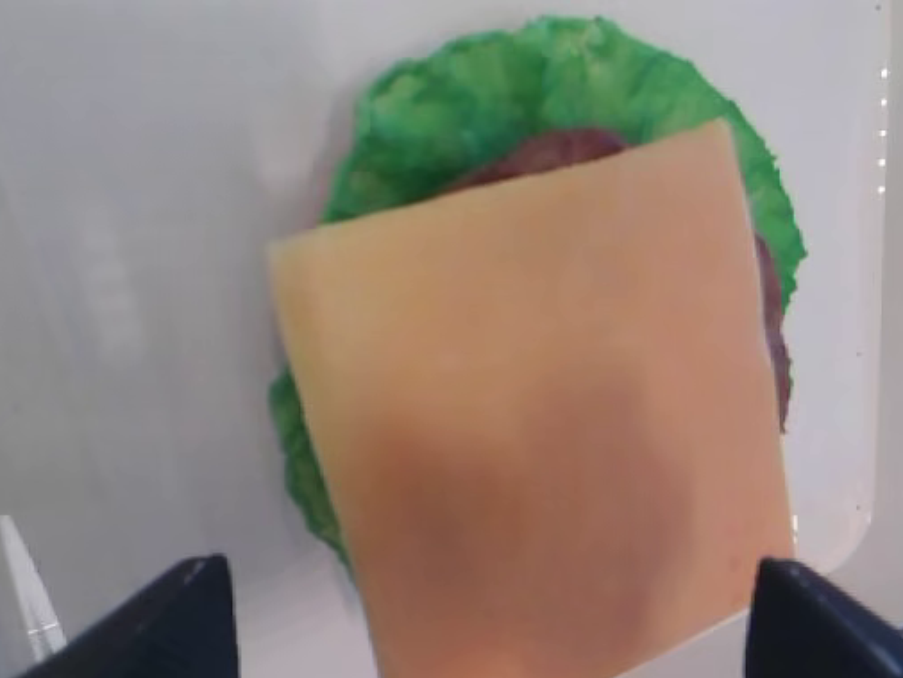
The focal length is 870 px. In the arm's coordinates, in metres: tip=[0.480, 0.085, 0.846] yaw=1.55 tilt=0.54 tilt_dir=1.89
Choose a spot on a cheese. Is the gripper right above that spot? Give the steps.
Cheese: at (530, 449)
Going straight down, the gripper lands at: (438, 553)
Gap right in the image: about 0.016 m
Gap up in the image: about 0.015 m
Image right, in the arm's axes = (cos(yaw), sin(yaw)) = (cos(1.55), sin(1.55)) = (0.021, 1.000)
Image up, in the arm's axes = (-sin(yaw), cos(yaw)) = (-1.000, 0.021)
Move = gap right * image right + gap up * image up = 0.016 * (0.021, 1.000) + 0.015 * (-1.000, 0.021) = (-0.015, 0.016) m
Goal = tip + move = (0.480, 0.085) + (-0.015, 0.016) = (0.465, 0.101) m
Distance to move = sqrt((-0.015)^2 + 0.016^2) = 0.022 m
Lined up (within 0.02 m)? 0.022 >= 0.02, so no
